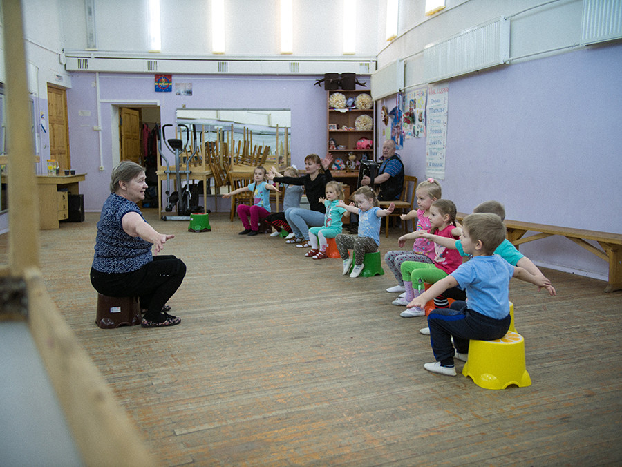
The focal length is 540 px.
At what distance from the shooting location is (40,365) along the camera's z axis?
132 cm

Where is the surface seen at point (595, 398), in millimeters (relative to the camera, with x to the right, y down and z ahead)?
(1358, 787, 2574)

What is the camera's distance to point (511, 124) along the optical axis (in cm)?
605

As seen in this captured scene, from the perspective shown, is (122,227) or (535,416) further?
(122,227)

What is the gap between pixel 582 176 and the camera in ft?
16.9

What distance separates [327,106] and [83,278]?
6759mm

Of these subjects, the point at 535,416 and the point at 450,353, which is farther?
the point at 450,353

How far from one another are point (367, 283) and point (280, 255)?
1.74 metres

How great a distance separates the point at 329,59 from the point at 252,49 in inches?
61.5

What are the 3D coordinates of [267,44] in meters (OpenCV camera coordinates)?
(-0.89, -3.82, 10.88)

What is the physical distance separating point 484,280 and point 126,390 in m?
1.86

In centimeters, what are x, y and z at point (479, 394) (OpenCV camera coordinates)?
(83, 80, 266)

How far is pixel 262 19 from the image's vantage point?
1080 centimetres

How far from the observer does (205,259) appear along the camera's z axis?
6.19m

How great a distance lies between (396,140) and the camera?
930cm

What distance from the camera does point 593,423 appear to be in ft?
7.62

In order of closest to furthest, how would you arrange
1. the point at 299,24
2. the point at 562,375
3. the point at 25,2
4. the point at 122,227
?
the point at 562,375, the point at 122,227, the point at 25,2, the point at 299,24

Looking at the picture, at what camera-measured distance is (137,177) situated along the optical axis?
3.49m

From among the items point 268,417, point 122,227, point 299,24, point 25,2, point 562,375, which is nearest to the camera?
point 268,417

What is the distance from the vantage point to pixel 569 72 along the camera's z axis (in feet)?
17.1

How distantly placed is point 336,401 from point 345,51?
9.44 m

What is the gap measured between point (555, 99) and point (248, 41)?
23.2ft

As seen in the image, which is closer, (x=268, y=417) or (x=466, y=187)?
(x=268, y=417)
